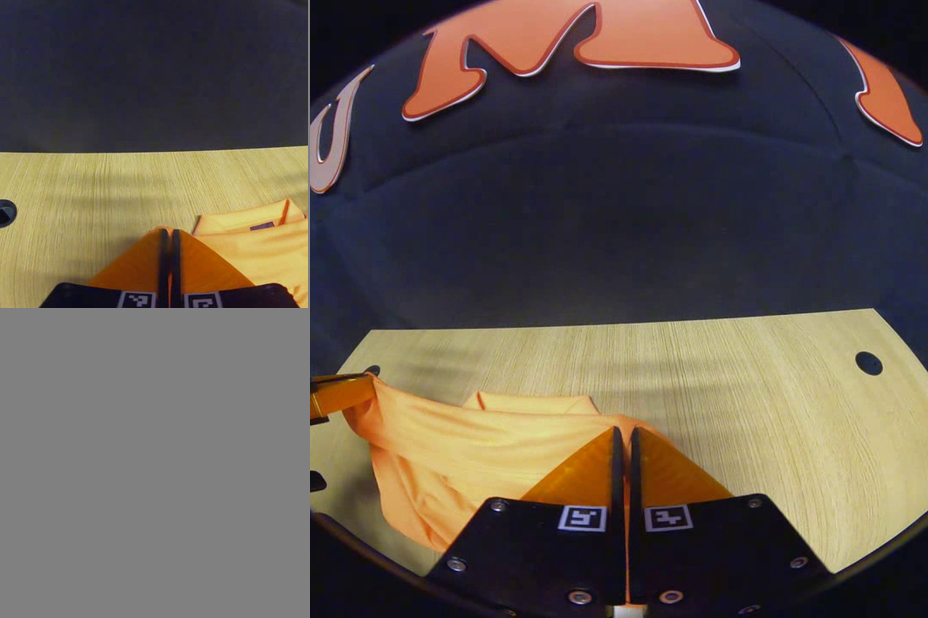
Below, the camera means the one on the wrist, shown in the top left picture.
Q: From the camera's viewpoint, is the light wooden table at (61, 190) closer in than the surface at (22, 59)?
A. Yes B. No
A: B. No
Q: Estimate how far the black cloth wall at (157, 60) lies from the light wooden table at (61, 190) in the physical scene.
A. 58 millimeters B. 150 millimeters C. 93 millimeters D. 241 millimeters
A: D. 241 millimeters
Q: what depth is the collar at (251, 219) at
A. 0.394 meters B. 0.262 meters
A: B. 0.262 meters
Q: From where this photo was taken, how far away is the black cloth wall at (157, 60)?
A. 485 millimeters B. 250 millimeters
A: B. 250 millimeters
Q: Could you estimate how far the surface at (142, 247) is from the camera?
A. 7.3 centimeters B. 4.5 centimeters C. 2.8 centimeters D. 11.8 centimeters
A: D. 11.8 centimeters
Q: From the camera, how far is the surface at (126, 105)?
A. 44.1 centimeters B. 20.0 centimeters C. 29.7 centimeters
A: C. 29.7 centimeters
